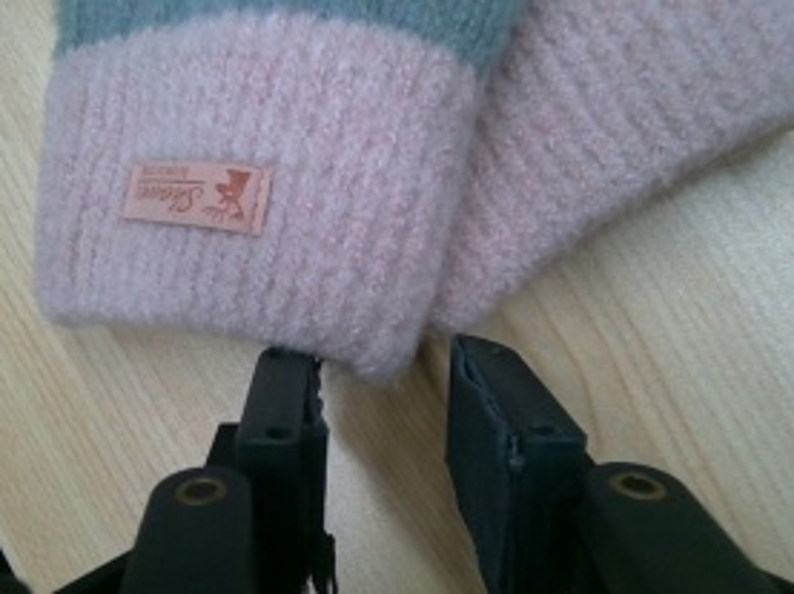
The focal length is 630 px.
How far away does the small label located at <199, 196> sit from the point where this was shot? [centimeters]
10.6
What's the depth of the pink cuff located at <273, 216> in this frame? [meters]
0.101
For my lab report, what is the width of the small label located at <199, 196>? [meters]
0.011
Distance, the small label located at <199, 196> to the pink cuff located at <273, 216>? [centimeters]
1.4
